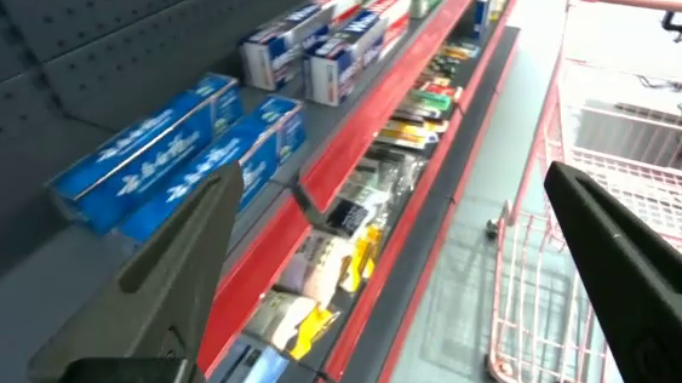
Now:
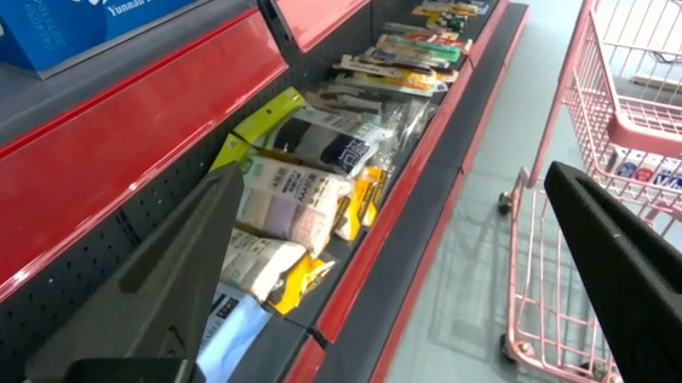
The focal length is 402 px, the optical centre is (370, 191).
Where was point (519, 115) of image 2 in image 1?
[508, 140]
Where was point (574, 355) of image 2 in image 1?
[549, 375]
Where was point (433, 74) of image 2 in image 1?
[425, 125]
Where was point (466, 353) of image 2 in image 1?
[454, 370]
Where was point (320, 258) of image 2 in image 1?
[327, 309]
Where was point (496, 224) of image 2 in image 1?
[484, 249]
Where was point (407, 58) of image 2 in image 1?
[403, 107]
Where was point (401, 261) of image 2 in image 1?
[396, 289]
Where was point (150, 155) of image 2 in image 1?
[235, 327]
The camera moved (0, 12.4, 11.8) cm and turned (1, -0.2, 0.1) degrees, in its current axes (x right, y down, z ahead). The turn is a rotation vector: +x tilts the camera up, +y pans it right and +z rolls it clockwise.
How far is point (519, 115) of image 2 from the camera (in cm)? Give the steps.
Same point in image 1: (508, 140)
Lens distortion: small
With the camera's turn undone = (508, 140) rotated by (-1, 0.2, -0.1) degrees = (509, 147)
Parallax in y = 147 − 115 = 32 px
Pixels from centre = 147 − 191 = -44 px
Depth = (focal length × move down − pixels from centre × move ahead) ÷ parallax = (402 × 12.4 − (-44) × 11.8) ÷ 32 = (4984.8 − (-519.2)) ÷ 32 = 5504 ÷ 32 = 172.0 cm
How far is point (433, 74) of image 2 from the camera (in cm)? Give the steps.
Same point in image 1: (425, 125)
Lens distortion: small
With the camera's turn undone = (425, 125) rotated by (-1, 0.2, -0.1) degrees = (426, 132)
Parallax in y = 132 − 74 = 58 px
Pixels from centre = 132 − 191 = -59 px
Depth = (focal length × move down − pixels from centre × move ahead) ÷ parallax = (402 × 12.4 − (-59) × 11.8) ÷ 58 = (4984.8 − (-696.2)) ÷ 58 = 5681 ÷ 58 = 97.9 cm
